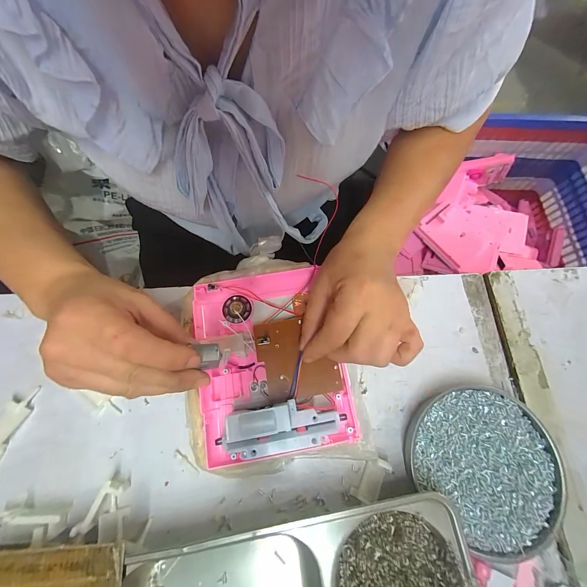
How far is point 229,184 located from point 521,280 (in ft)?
1.130

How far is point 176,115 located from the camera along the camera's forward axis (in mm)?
193

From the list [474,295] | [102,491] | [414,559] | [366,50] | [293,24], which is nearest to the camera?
[293,24]

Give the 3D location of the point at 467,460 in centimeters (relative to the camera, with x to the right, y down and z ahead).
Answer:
(16.3, 15.6, 25.0)

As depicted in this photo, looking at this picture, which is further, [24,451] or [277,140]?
[24,451]

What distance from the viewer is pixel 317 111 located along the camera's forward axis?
0.197m

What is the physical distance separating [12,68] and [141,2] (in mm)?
102

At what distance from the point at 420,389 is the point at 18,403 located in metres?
0.402

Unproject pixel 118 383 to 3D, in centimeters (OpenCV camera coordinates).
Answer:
(-11.7, 6.0, 17.8)

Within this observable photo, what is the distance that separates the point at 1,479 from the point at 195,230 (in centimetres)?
30.9

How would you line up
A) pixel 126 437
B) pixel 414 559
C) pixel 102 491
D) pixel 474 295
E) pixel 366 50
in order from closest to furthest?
pixel 366 50 < pixel 414 559 < pixel 102 491 < pixel 126 437 < pixel 474 295

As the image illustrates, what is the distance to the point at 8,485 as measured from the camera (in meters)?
0.247

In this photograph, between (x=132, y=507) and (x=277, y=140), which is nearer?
(x=277, y=140)

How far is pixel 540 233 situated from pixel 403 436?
109.0cm

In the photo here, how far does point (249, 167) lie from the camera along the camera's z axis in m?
0.216

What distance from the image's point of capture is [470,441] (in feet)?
0.841

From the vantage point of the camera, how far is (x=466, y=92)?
0.747ft

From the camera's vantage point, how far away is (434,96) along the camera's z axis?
231 millimetres

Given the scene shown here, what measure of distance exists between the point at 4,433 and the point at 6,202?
21.5 centimetres

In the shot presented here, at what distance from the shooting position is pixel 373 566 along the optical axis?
0.206 meters

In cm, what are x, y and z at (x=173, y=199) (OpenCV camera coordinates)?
(-11.2, -8.9, 25.1)

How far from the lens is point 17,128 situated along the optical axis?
22.8 cm

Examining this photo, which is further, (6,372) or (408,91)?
(6,372)
